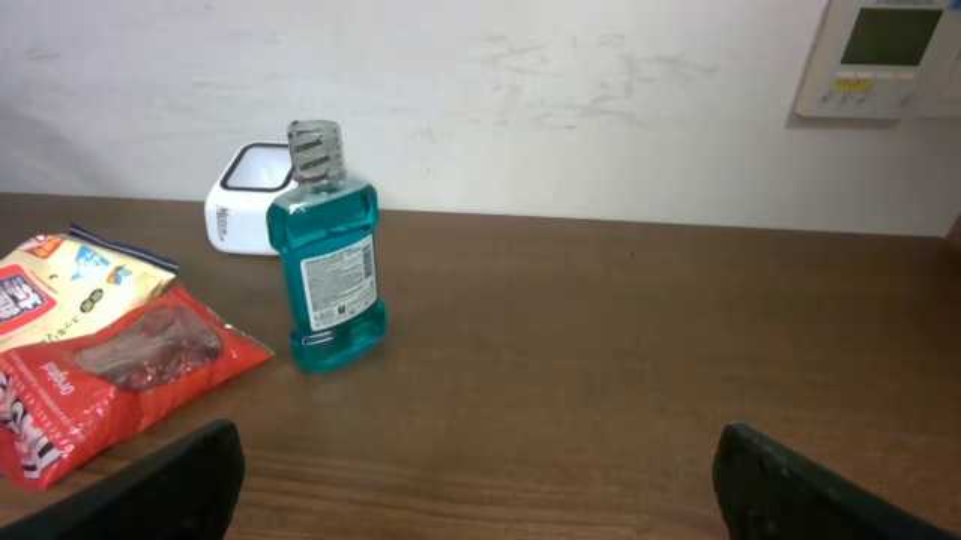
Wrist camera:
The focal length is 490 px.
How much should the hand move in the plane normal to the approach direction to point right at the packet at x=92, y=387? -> You'd move 22.7 cm to the left and 11.1 cm down.
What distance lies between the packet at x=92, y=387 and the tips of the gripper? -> The packet at x=92, y=387 is 29.6 cm away.
